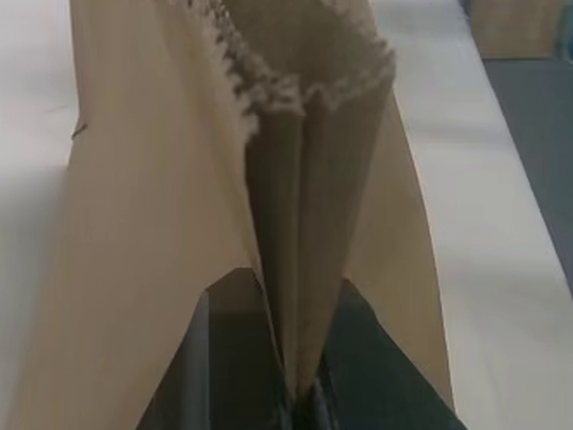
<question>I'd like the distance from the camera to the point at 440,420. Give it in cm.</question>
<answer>6.6 centimetres.</answer>
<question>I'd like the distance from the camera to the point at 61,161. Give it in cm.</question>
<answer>27.7 centimetres.</answer>
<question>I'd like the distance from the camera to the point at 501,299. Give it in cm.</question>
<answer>21.5 centimetres.</answer>
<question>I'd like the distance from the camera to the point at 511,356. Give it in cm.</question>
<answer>19.6 centimetres.</answer>
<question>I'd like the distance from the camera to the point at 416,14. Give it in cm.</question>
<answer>41.4 centimetres.</answer>
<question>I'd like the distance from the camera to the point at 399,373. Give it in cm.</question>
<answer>6.8 centimetres.</answer>
